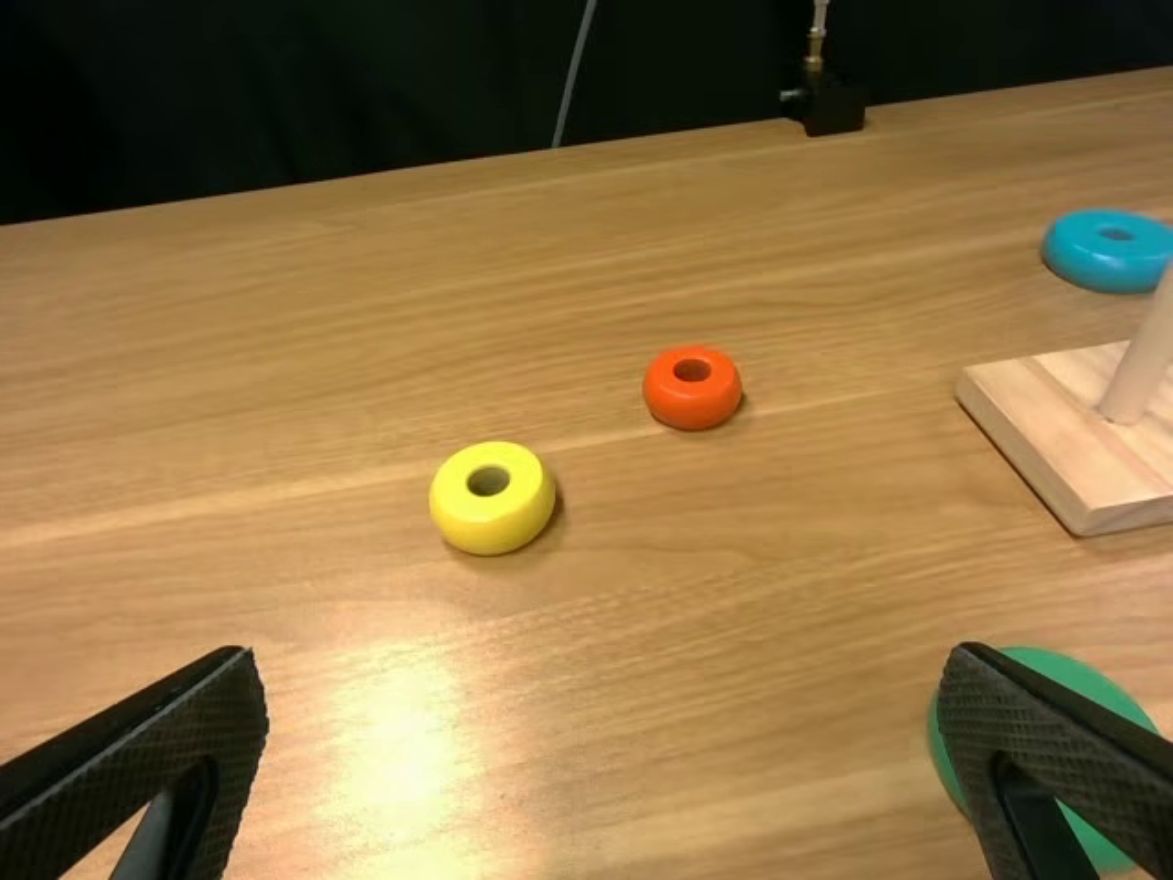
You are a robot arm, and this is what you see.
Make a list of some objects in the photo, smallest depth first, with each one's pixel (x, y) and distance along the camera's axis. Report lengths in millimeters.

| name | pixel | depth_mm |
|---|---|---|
| green ring | [1085, 681] | 197 |
| yellow ring | [488, 497] | 268 |
| wooden peg stand | [1089, 431] | 271 |
| red-orange ring | [686, 387] | 308 |
| blue ring | [1098, 250] | 367 |
| black metal clamp | [825, 105] | 546 |

